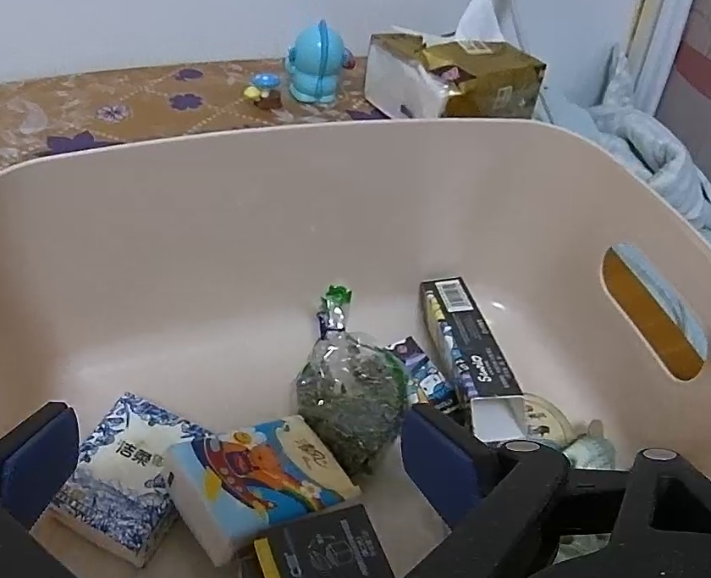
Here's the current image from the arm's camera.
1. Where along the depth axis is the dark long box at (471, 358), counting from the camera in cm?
27.8
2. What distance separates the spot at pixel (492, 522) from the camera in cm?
8.1
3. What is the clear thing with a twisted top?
A plastic bag of dried greenish leaves
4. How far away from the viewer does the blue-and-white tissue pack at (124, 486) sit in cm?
23.0
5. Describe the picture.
A gripper reaches into a pale pink bin holding tissue packs, boxes and a clear bag, with a patterned surface and toys behind it.
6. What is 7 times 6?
7 times 6 is 42.
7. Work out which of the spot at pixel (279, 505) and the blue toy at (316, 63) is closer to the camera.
spot at pixel (279, 505)
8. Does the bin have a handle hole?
Yes, there is a handle hole in its right side.
